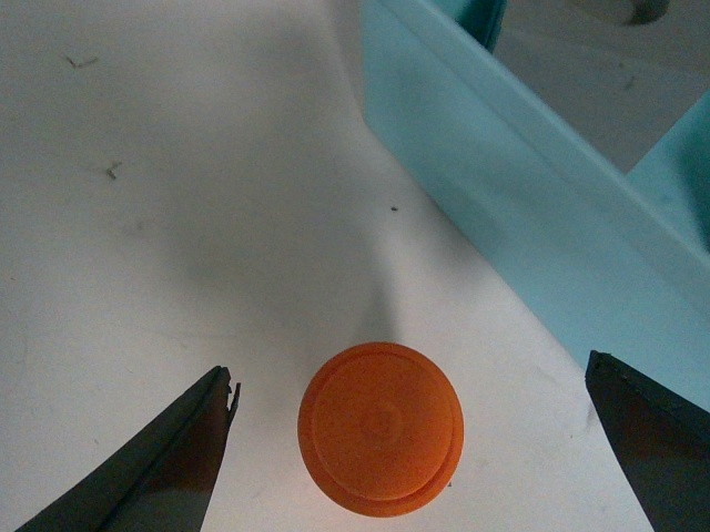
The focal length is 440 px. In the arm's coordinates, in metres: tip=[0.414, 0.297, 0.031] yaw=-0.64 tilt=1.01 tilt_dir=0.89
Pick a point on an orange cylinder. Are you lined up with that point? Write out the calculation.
Orange cylinder: pixel (382, 426)
Going straight down, the gripper lands at: (378, 391)
Gap right in the picture ≈ 0.002 m
Gap up in the picture ≈ -0.009 m
Picture right, in the arm's axes = (cos(yaw), sin(yaw)) = (cos(-0.64), sin(-0.64)) = (0.802, -0.597)
Picture up, in the arm's axes = (-sin(yaw), cos(yaw)) = (0.597, 0.802)
Move = gap right · picture right + gap up · picture up = 0.002 · (0.802, -0.597) + (-0.009) · (0.597, 0.802) = (-0.004, -0.008) m
New position = tip + move = (0.414, 0.297) + (-0.004, -0.008) = (0.410, 0.289) m
Length of the move = √((-0.004)² + (-0.008)²) = 0.009 m
Lined up (within 0.02 m)? 0.009 < 0.02, so yes
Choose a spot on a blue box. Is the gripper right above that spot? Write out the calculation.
Blue box: pixel (533, 221)
Going straight down, the gripper lands at: (378, 391)
Gap right in the picture ≈ 0.066 m
Gap up in the picture ≈ 0.074 m
Picture right, in the arm's axes = (cos(yaw), sin(yaw)) = (cos(-0.64), sin(-0.64)) = (0.802, -0.597)
Picture up, in the arm's axes = (-sin(yaw), cos(yaw)) = (0.597, 0.802)
Move = gap right · picture right + gap up · picture up = 0.066 · (0.802, -0.597) + 0.074 · (0.597, 0.802) = (0.097, 0.020) m
New position = tip + move = (0.414, 0.297) + (0.097, 0.020) = (0.511, 0.317) m
Length of the move = √(0.097² + 0.020²) = 0.099 m
Lined up (within 0.02 m)? 0.099 ≥ 0.02, so no
